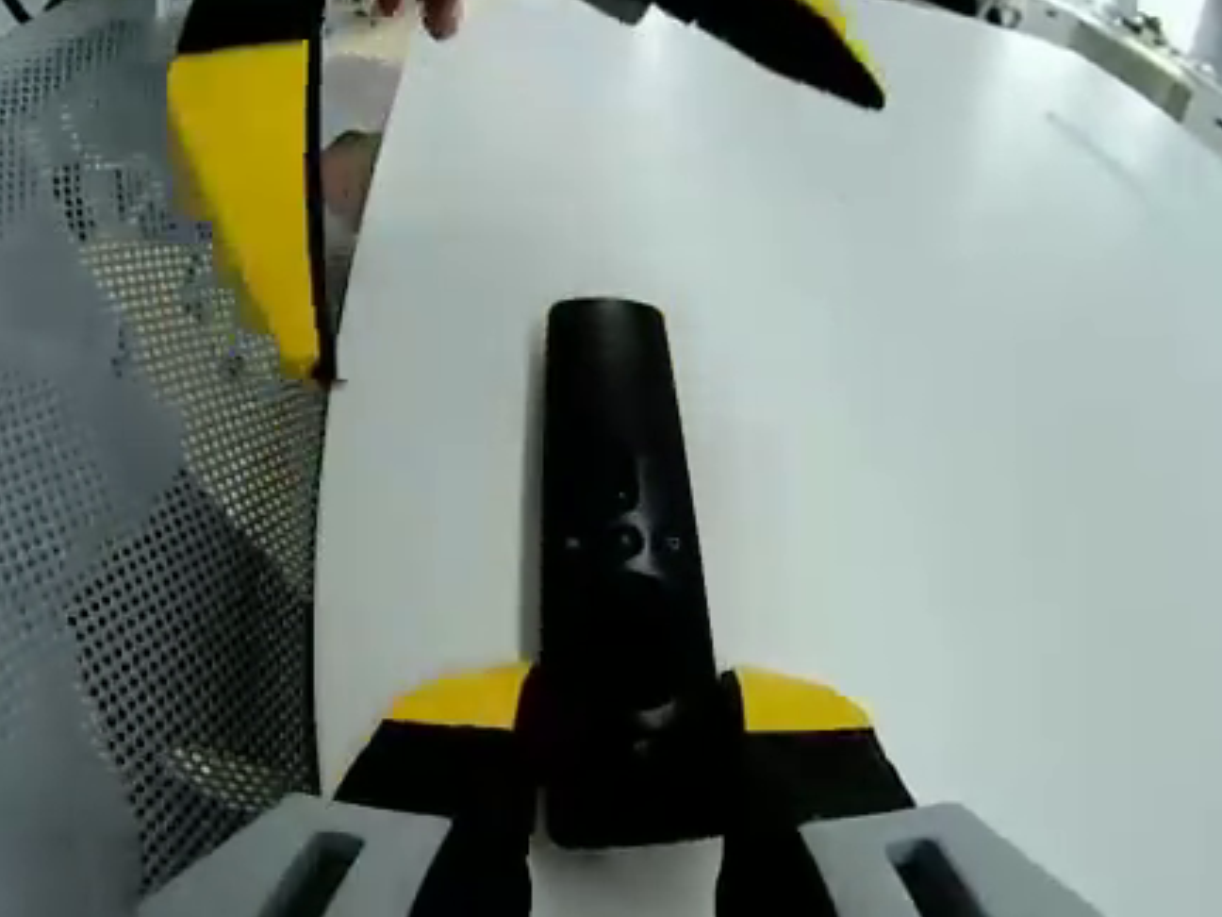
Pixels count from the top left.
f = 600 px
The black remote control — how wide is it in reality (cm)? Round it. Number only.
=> 3
